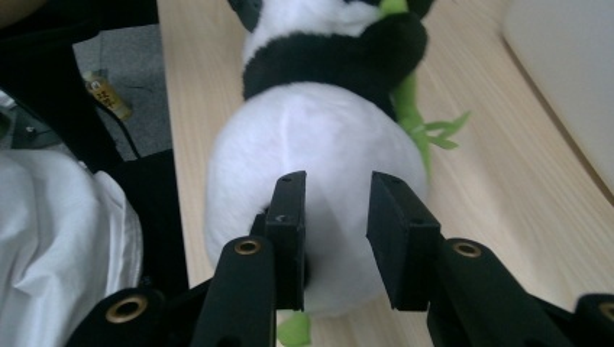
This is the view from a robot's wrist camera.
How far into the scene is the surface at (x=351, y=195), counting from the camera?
12.9 centimeters
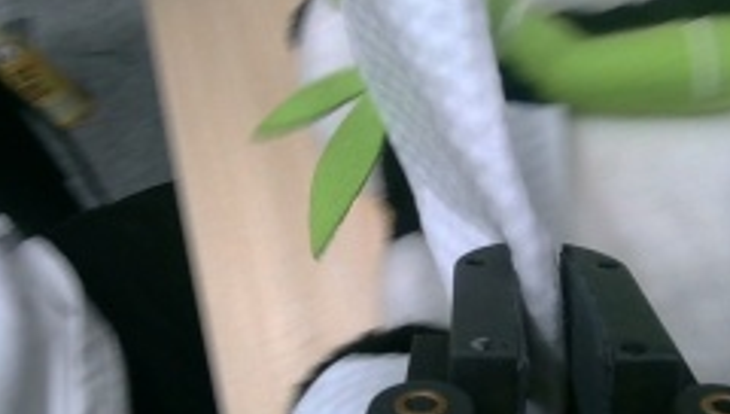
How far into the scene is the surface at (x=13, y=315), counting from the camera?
32.1 centimeters
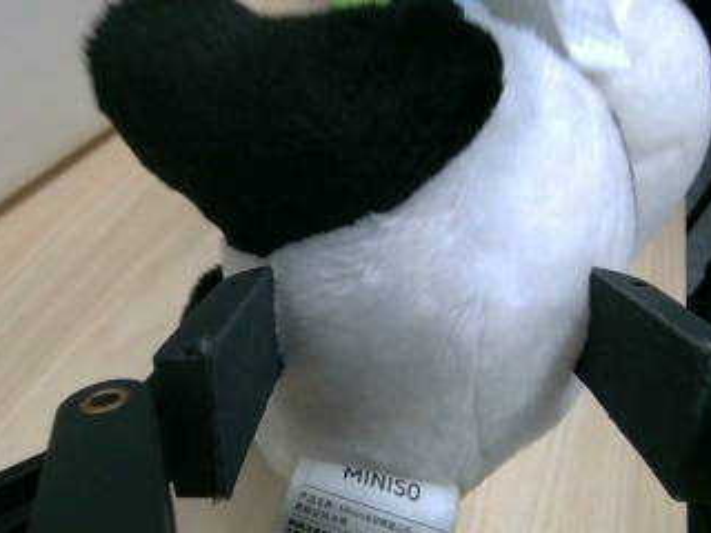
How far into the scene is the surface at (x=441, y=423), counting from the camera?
9.1 centimeters
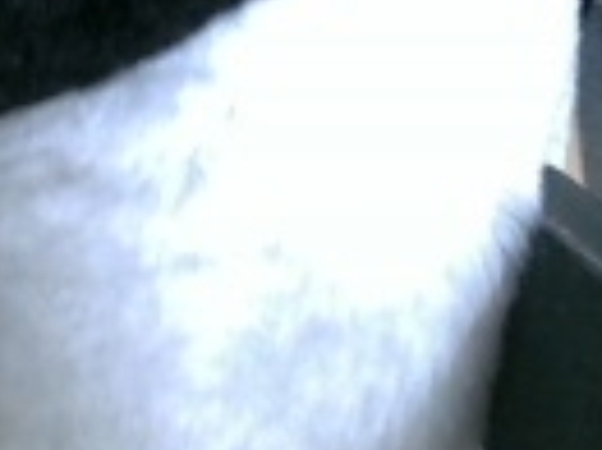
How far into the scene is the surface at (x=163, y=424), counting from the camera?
8.2 centimeters
